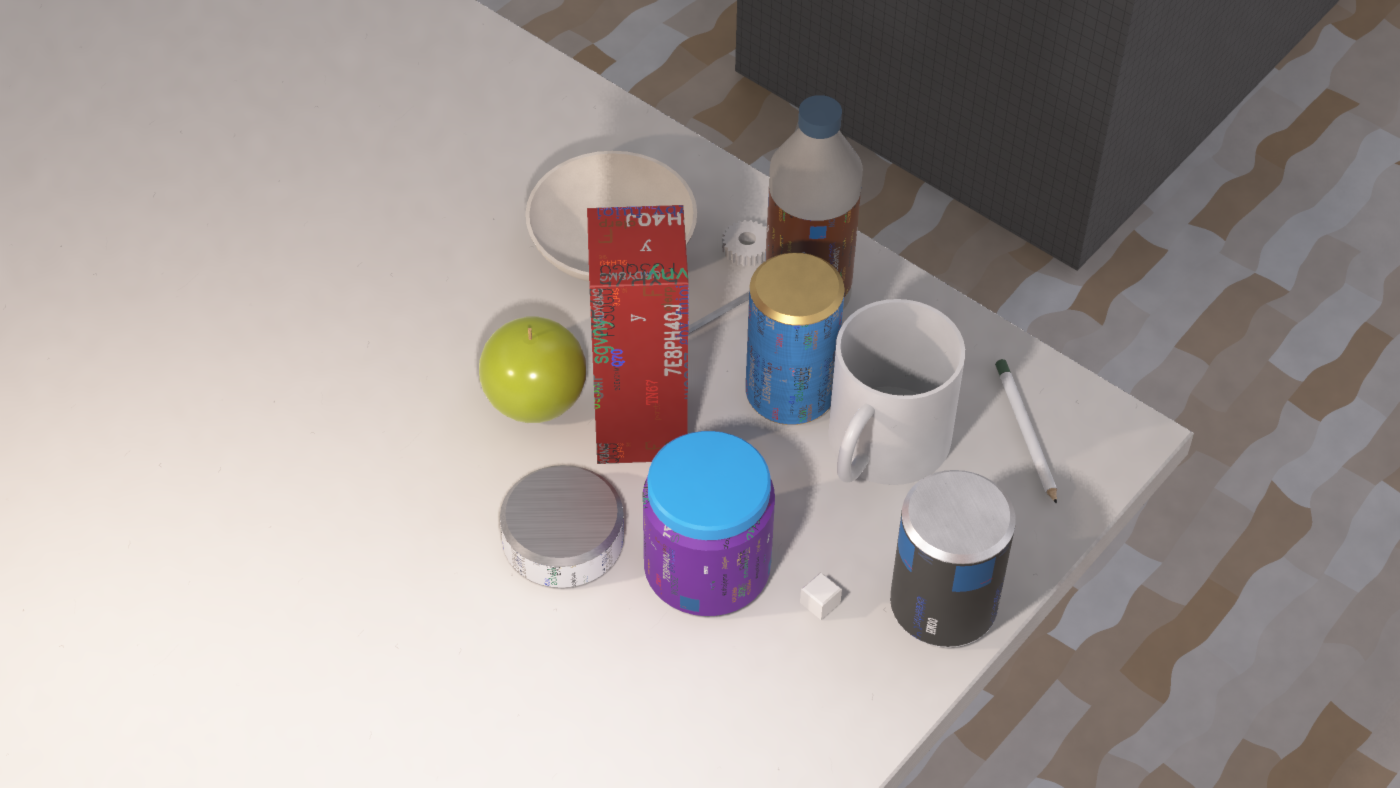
Let me know the depth of the cube near (820,595). -> 1.56 meters.
Which is closer to the camera if you compare the jar near (708,523) and the gear near (742,250)? -> The jar.
How long would a straight line from the jar near (708,523) to the cube near (820,595) be? -> 0.12 meters.
So how far away from us is the spot at (1027,524) in this picture? -> 1.62 meters.
How much distance lies between the gear near (742,250) and the spot at (364,774), point to point? -> 0.51 meters.
i need the depth for the spot at (941,440) -> 1.62 meters.
If I'm looking through this camera, how far away is the spot at (118,361)? -> 1.70 meters.
